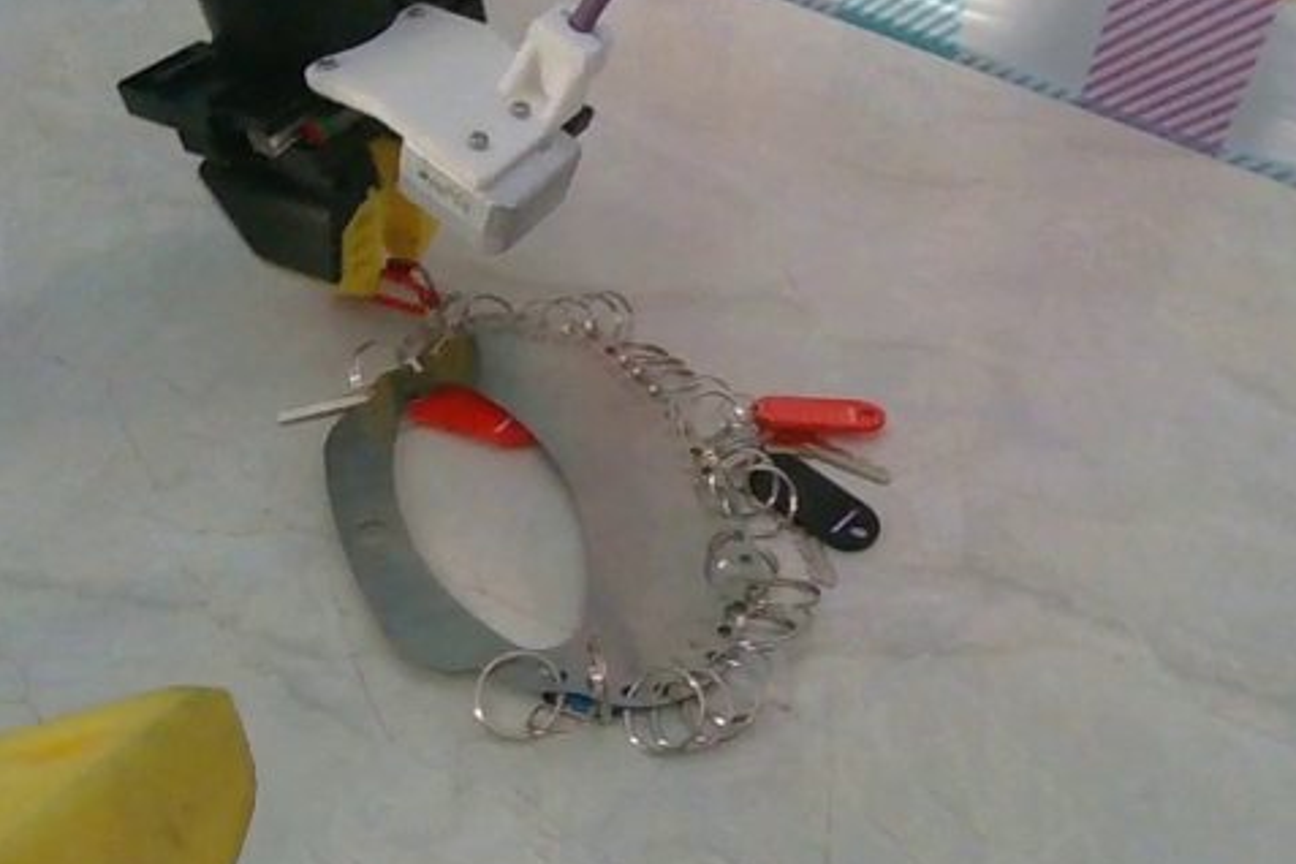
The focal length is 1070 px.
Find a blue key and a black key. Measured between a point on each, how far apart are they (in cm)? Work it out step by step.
Blue key: pixel (577, 702), depth ≈ 29.3 cm
Black key: pixel (832, 495), depth ≈ 35.6 cm
Difference in the image plane ≈ 8.8 cm
Depth difference = 35.6 − 29.3 = 6.3 cm
Straight-line distance = √(difference in the image plane² + depth difference²) = √(8.8² + 6.3²) = 10.8 cm
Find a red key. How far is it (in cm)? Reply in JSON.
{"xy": [816, 417], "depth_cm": 37.6}
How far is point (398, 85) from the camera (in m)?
0.31
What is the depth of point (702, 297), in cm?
44.0
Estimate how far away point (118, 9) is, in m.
0.59
